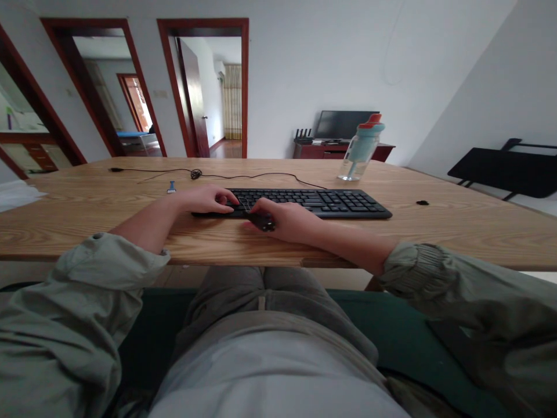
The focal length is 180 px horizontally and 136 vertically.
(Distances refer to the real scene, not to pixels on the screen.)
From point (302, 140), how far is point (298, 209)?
2448 millimetres

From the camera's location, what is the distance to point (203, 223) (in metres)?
0.337

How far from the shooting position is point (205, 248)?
280 millimetres

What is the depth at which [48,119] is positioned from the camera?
148.4 cm

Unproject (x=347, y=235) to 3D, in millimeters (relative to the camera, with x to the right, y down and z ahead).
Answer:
(92, 49, 270)

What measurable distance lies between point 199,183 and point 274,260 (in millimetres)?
402

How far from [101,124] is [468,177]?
4.473 metres

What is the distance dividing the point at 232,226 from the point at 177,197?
0.123 metres

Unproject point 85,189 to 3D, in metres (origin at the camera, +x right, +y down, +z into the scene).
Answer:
(-0.537, -0.071, 0.413)

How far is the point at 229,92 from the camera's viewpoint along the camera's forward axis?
4.555 meters

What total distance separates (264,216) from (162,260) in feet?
0.545

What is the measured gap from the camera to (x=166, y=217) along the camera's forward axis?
0.816 feet

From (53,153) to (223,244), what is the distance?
11.062ft

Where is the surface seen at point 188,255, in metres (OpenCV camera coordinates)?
(-0.142, 0.098, 0.265)

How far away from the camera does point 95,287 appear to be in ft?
0.547

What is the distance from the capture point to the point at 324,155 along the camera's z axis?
2.459m

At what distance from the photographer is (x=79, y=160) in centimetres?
183.2

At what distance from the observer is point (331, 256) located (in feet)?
0.940
